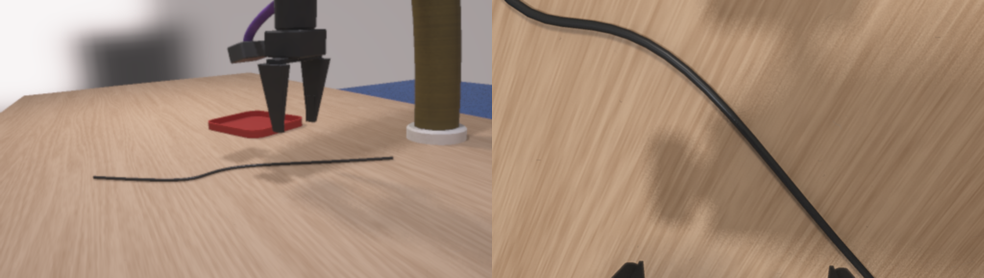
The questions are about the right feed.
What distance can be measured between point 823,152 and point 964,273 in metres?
0.12

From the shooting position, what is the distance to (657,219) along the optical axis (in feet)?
0.54

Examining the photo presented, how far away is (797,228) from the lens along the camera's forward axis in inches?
6.51

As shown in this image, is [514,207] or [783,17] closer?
[783,17]

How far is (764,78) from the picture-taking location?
14.4cm

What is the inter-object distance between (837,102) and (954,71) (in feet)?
0.20

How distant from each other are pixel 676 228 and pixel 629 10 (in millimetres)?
121

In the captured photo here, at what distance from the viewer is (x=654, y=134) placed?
153 millimetres

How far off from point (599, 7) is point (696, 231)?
0.13 metres

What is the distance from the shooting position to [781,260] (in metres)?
0.17

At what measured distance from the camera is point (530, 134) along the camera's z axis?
15.4 centimetres

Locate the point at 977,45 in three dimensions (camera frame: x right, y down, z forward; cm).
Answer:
(11.8, -4.6, 13.9)

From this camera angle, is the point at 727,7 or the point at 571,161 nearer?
the point at 727,7

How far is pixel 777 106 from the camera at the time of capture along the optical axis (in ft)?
0.48

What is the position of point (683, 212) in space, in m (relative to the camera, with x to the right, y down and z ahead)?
(-0.032, 0.043, 0.164)

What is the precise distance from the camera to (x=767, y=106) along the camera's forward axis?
0.485 feet

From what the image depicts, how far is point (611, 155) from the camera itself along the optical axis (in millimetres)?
156

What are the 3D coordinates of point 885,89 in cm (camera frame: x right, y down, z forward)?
(7.6, -2.6, 14.5)

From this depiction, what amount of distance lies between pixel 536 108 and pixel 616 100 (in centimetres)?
4.4

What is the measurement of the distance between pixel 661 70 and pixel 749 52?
46 millimetres
